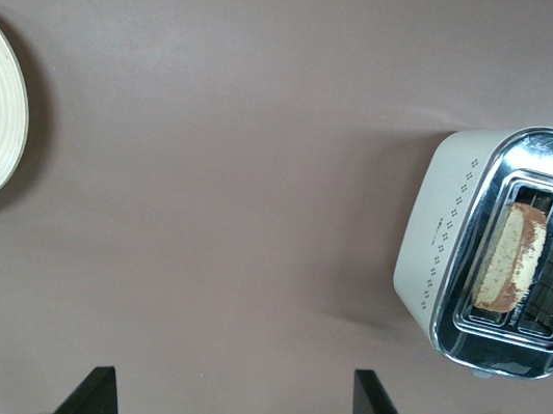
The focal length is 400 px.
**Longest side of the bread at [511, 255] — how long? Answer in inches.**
About 3.9 in.

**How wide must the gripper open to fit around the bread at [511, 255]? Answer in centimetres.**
Somewhere near 4.5 cm.

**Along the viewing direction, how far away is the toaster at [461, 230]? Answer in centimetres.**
The depth is 39.0 cm.

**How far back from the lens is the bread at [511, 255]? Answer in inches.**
Its depth is about 13.8 in.

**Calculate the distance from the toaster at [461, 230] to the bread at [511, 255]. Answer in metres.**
I'd say 0.052 m.

